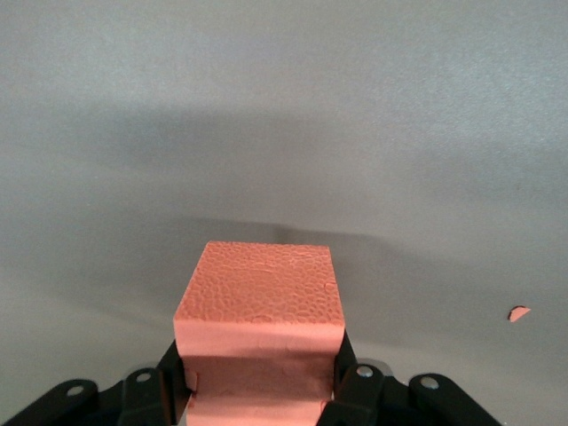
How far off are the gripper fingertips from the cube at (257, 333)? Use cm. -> 4.4
